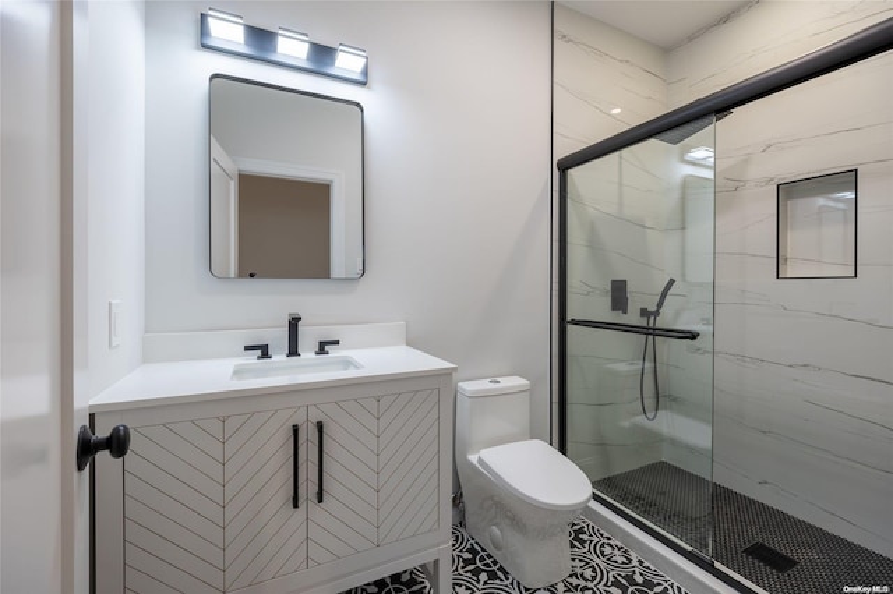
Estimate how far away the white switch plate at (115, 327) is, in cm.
117.2
